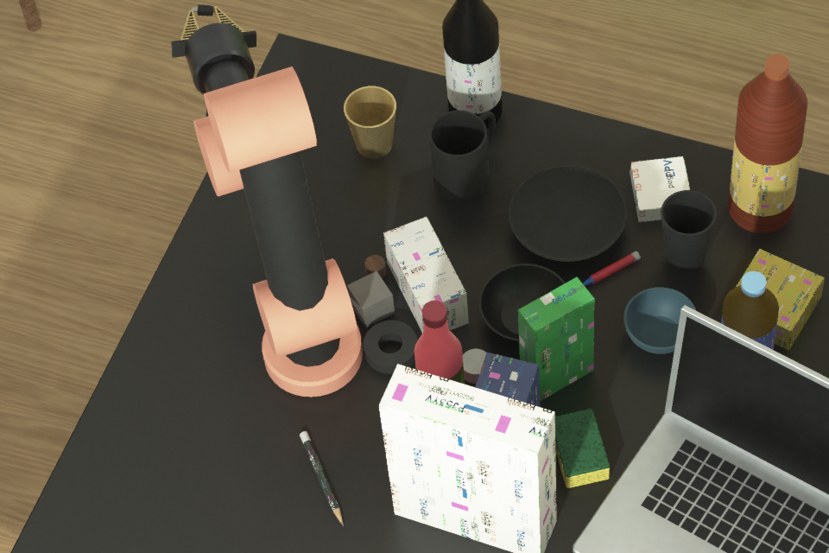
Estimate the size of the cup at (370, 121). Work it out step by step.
True size ≈ 9.9 cm
Endpoints: (370, 86), (370, 157)
Size in pixels = 157 - 86 = 71 px
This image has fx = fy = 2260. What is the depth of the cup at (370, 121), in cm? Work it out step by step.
Depth = focal length * true size / size in pixels = 2260 * 9.9 / 71 = 315.1 cm
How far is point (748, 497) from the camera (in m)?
2.826
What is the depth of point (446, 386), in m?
2.635
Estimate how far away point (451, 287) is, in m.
2.951
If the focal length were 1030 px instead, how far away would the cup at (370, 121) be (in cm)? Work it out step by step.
Depth = focal length * true size / size in pixels = 1030 * 9.9 / 71 = 143.6 cm
